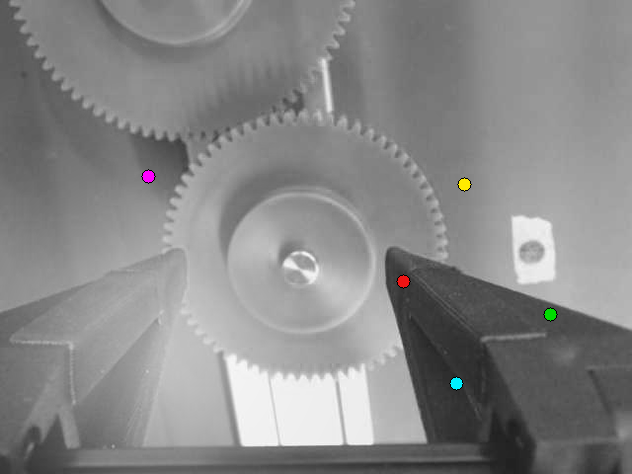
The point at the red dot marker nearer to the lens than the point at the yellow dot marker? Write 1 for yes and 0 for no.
1
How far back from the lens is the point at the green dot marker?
10.8cm
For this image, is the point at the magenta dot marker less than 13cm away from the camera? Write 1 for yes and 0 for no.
0
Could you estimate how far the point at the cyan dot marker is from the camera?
13.2cm
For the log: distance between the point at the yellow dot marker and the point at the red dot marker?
15.7cm
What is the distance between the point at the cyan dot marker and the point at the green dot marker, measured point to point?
3.1cm
